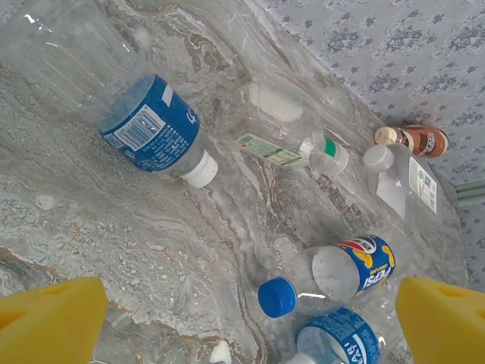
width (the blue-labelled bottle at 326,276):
0.057 m
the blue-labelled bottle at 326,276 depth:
0.270 m
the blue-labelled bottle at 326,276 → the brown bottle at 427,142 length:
0.383 m
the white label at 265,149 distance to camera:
0.295 m
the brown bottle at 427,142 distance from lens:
0.519 m
